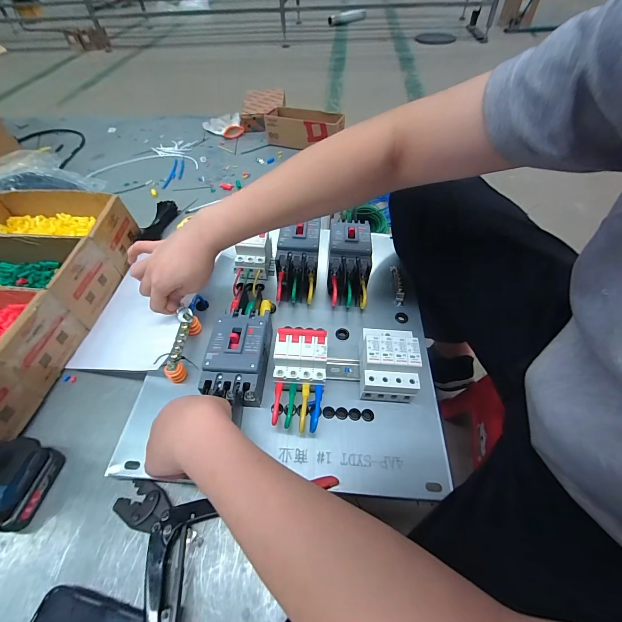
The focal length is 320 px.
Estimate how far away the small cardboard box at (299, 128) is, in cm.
93.4
